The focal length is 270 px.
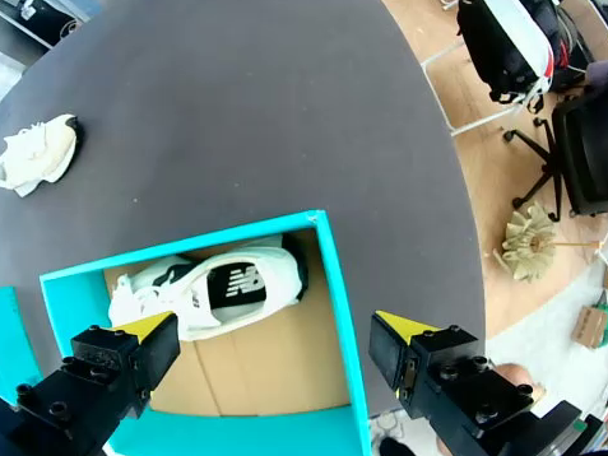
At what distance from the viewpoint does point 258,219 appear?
35.8 centimetres

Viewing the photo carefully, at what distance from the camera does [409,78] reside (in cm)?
35.4

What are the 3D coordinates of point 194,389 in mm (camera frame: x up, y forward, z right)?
(-265, 354, -169)

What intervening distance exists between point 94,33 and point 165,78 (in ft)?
1.077

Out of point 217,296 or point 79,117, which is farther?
point 79,117

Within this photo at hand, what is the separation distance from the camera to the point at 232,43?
14.13 inches

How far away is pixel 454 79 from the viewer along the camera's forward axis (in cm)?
107.4

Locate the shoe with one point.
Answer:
(35, 153)

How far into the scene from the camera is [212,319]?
249 millimetres

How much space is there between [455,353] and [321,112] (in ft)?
1.155

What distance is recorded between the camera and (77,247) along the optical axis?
365 mm

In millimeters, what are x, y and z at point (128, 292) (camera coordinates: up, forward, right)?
(-85, 281, -218)

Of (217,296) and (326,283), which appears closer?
(217,296)

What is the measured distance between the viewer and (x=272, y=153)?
35.8cm

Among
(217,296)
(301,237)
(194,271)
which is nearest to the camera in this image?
(194,271)

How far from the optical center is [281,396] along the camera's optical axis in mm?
351

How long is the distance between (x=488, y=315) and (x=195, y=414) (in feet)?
4.374

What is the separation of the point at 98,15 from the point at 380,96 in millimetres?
709
